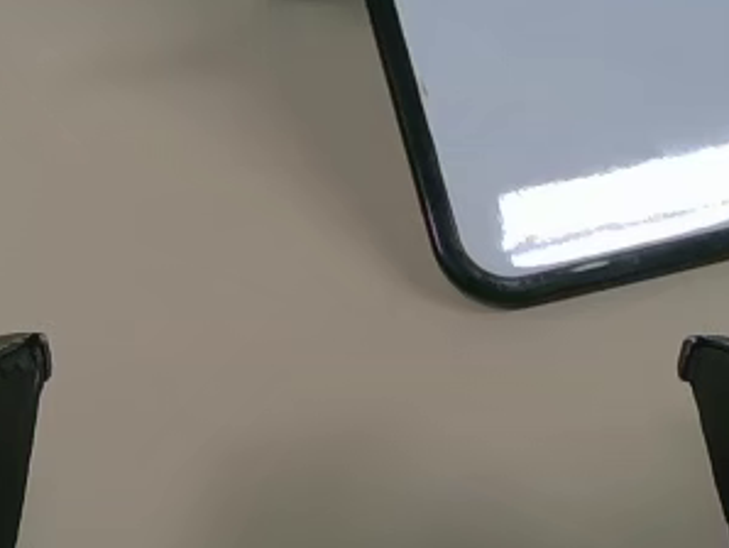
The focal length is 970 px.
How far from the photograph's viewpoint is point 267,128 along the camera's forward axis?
215 mm

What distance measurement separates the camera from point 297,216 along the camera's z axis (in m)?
0.20

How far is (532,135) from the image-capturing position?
0.18m

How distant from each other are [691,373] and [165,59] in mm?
161

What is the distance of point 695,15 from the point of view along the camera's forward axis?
0.619 ft

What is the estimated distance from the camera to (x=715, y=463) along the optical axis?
3.93 inches

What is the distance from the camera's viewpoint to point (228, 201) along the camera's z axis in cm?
20.2

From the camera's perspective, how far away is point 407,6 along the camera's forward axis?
18.8 centimetres

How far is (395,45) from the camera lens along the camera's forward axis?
0.612ft

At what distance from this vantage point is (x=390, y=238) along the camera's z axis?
0.19 metres

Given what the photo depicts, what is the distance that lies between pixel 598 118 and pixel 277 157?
0.221 feet

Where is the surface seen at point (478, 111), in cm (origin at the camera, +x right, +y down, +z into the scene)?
(2.1, -3.1, 18.4)

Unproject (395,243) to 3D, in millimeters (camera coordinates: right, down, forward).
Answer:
(6, -6, 193)

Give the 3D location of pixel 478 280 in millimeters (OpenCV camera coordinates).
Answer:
(20, 1, 177)
